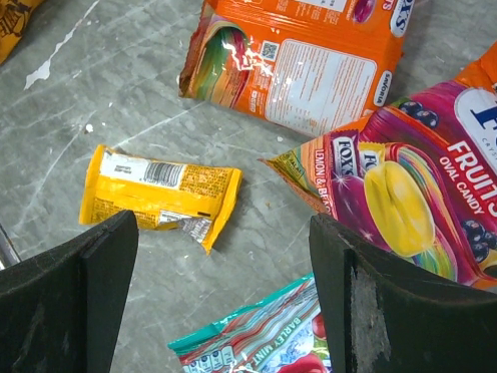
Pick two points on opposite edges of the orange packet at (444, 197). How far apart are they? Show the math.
Physical size ≈ 11.5 cm
Edge pixels: (395, 102), (490, 285)
Size in the image = √((490 - 395)² + (285 - 102)²) = 206 px
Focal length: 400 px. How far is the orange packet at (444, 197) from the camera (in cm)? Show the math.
Depth = focal length · physical size / size in the image = 400 · 11.5 / 206 = 22.3 cm
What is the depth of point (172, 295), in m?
0.310
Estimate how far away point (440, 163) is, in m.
0.217
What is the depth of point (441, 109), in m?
0.229
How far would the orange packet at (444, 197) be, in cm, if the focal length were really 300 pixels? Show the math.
Depth = focal length · physical size / size in the image = 300 · 11.5 / 206 = 16.7 cm
